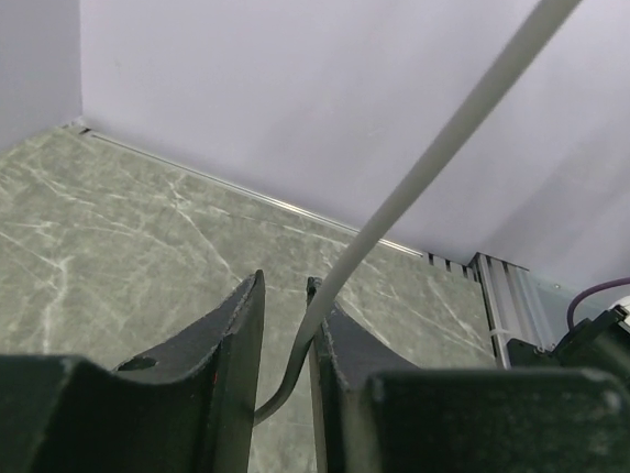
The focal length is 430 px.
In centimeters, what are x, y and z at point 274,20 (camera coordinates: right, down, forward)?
(-5.6, -29.7, 58.4)

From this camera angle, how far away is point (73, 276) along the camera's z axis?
0.443 metres

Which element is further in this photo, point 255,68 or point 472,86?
point 255,68

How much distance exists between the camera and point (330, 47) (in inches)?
23.28

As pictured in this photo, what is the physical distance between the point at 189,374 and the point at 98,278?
0.443m

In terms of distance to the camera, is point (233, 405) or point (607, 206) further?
point (607, 206)

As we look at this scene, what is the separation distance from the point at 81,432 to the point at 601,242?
2.622ft

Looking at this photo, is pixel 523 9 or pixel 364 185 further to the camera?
pixel 364 185

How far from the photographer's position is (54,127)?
65.3cm

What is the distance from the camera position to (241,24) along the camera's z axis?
23.42 inches

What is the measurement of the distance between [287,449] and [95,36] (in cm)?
63.9

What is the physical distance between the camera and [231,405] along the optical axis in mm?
77

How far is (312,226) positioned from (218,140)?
215 mm

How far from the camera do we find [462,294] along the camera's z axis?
629 mm

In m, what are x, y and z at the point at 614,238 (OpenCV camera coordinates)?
(0.464, 0.002, 0.674)

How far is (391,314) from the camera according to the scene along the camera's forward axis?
550 mm

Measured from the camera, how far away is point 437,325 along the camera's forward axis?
0.559 meters

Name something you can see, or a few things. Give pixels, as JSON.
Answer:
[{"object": "thin cord", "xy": [452, 130]}]
